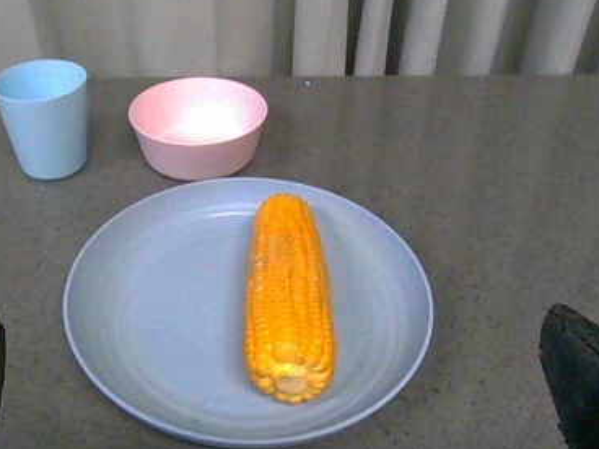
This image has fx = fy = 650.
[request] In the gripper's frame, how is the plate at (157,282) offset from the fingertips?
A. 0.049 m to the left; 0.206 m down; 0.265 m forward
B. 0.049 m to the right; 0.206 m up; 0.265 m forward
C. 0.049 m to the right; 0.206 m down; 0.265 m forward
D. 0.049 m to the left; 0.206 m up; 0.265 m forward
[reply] A
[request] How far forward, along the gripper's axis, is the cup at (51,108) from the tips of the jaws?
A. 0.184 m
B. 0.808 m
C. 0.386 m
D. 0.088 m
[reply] C
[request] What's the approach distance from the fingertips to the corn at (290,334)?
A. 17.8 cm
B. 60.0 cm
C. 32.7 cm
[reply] A
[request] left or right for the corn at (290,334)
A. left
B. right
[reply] B
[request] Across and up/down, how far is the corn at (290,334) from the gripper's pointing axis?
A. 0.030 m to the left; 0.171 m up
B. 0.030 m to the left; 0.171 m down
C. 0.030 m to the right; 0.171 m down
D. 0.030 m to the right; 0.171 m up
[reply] C
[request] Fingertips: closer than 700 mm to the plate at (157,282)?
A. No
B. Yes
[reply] B
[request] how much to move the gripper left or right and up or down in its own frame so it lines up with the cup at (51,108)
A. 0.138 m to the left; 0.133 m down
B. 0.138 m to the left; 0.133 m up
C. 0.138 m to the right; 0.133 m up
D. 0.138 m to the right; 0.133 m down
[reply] A
